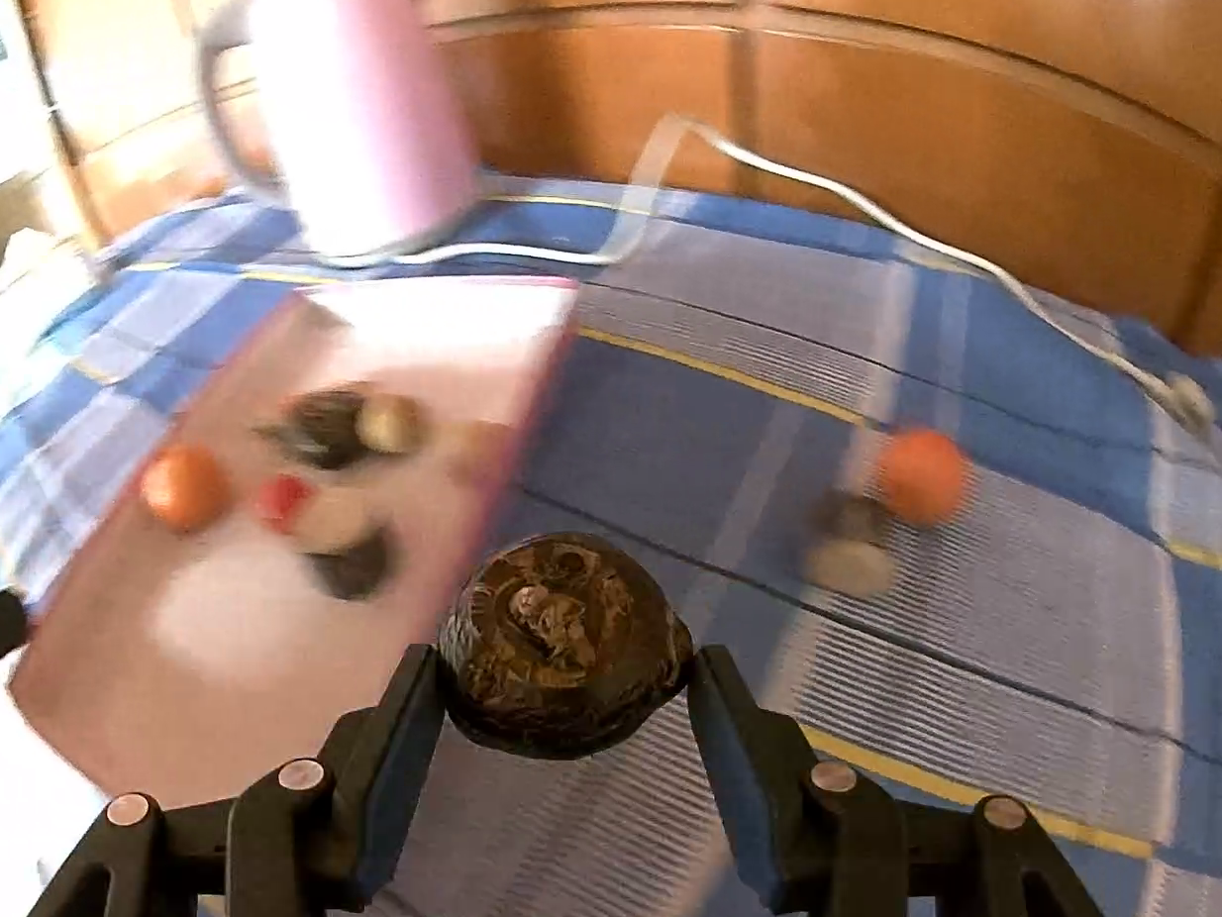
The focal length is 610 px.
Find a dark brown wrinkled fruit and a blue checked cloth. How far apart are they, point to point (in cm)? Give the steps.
Dark brown wrinkled fruit: pixel (564, 642), depth ~ 9.9 cm
Blue checked cloth: pixel (713, 369), depth ~ 28.3 cm
Difference in the image plane ~ 11.0 cm
Depth difference = 28.3 - 9.9 = 18.4 cm
Total distance = sqrt(difference in the image plane**2 + depth difference**2) = sqrt(11.0**2 + 18.4**2) = 21.4 cm
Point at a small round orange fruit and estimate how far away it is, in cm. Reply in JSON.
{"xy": [922, 471], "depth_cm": 19.6}
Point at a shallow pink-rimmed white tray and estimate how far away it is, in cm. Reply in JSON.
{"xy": [190, 663], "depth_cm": 19.9}
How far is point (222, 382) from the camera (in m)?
0.291
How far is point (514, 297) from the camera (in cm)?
30.5
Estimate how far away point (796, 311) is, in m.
0.308
